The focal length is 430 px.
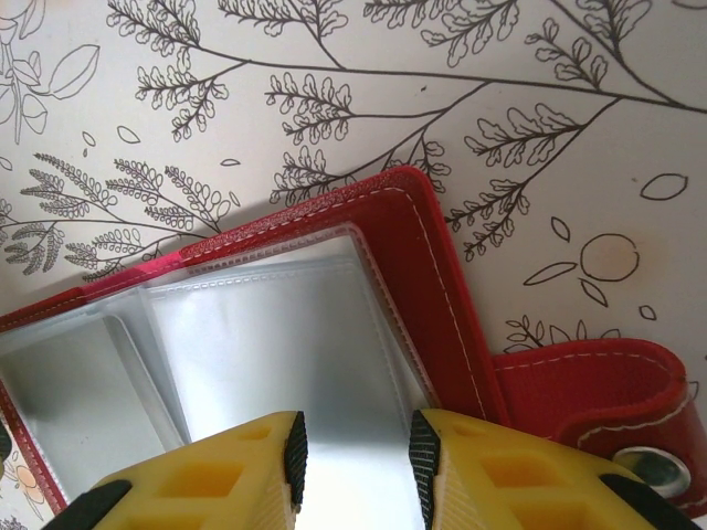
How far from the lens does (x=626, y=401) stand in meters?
0.077

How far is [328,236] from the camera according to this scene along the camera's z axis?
0.084 metres

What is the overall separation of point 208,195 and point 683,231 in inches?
3.67

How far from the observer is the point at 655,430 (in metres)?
0.075

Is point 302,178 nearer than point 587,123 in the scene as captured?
No

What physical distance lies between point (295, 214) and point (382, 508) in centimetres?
7.0

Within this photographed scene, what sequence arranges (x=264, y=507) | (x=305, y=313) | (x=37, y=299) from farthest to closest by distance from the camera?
1. (x=37, y=299)
2. (x=305, y=313)
3. (x=264, y=507)

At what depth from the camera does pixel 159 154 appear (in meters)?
0.101

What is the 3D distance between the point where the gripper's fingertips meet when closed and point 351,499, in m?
0.022

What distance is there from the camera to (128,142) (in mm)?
103

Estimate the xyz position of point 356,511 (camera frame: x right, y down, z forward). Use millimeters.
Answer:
(0, 59, 102)

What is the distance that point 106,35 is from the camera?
0.319 feet

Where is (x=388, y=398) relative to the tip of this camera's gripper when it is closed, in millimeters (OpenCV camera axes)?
(5, -8, -3)

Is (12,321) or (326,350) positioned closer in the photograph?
(326,350)

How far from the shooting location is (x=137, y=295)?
0.106 meters

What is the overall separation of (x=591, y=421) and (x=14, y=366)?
158 millimetres

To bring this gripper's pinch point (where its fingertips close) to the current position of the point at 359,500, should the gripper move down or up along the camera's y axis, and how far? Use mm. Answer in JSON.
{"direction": "down", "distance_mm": 20}

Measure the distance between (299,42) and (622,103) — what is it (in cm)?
5.8

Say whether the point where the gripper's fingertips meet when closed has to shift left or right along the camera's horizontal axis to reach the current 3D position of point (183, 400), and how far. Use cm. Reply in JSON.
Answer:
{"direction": "left", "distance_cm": 4.5}

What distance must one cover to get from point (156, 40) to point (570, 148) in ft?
0.287

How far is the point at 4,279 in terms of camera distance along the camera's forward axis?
135 millimetres

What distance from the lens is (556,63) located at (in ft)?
0.227

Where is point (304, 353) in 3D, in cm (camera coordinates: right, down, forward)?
(-1.1, 1.9, 9.3)

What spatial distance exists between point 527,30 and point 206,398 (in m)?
0.103

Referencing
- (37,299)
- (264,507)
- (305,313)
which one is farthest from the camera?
(37,299)

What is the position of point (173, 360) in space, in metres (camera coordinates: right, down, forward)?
(-0.045, 0.024, 0.106)

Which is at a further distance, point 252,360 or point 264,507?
point 252,360
